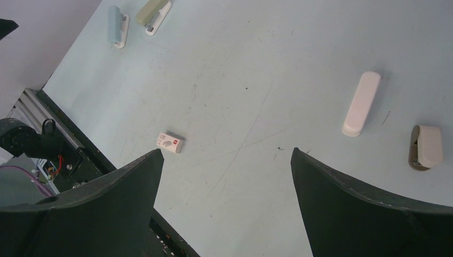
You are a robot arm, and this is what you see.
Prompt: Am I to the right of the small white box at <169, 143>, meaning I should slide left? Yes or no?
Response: yes

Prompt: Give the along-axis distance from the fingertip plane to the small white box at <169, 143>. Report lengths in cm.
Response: 20.4 cm

